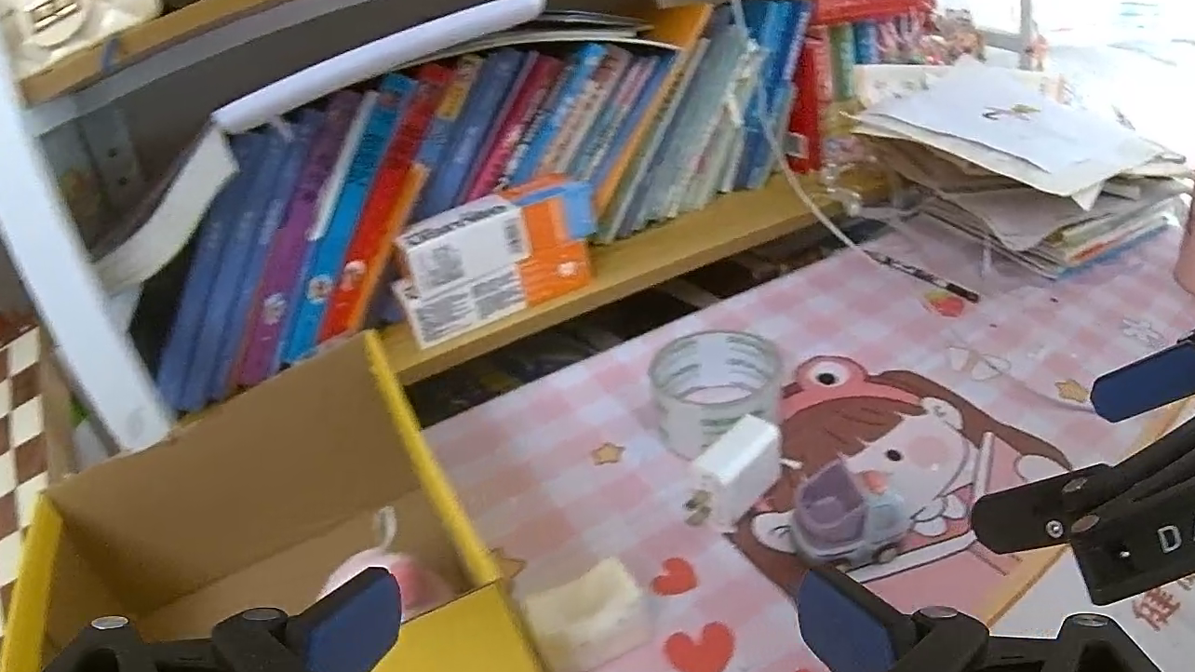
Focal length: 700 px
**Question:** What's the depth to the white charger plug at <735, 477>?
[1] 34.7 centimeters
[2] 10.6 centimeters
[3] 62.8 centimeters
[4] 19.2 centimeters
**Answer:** [1]

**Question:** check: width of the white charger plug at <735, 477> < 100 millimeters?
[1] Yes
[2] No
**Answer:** [1]

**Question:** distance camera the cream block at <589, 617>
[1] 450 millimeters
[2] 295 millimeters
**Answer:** [2]

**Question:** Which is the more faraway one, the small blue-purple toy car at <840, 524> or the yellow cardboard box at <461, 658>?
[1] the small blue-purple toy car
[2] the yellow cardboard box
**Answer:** [1]

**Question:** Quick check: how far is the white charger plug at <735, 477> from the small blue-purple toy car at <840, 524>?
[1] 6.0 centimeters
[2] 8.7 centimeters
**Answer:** [1]

